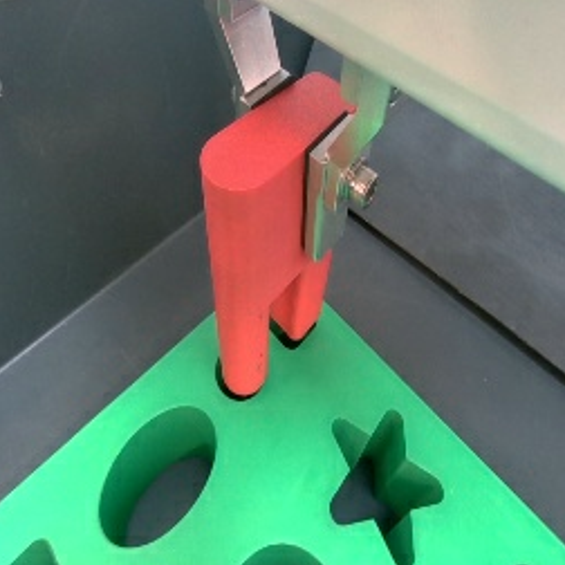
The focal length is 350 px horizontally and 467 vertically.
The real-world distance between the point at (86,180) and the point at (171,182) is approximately 6.8 cm.
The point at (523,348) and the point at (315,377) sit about 20.2 cm from each other.
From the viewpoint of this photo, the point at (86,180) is 23.5 cm away.
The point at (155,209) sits 28.4 cm from the camera.
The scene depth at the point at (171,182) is 28.8 cm.
